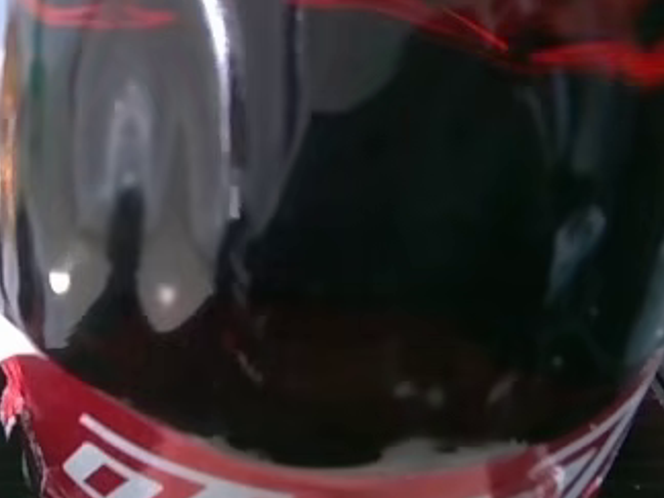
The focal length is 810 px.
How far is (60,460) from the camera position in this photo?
0.062 m

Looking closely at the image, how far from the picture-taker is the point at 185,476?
0.057 m

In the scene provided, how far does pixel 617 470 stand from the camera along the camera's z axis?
7.6 cm

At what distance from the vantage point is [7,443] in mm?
67

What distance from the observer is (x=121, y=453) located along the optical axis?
0.192ft

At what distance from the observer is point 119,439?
5.8cm

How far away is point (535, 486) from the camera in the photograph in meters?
0.065
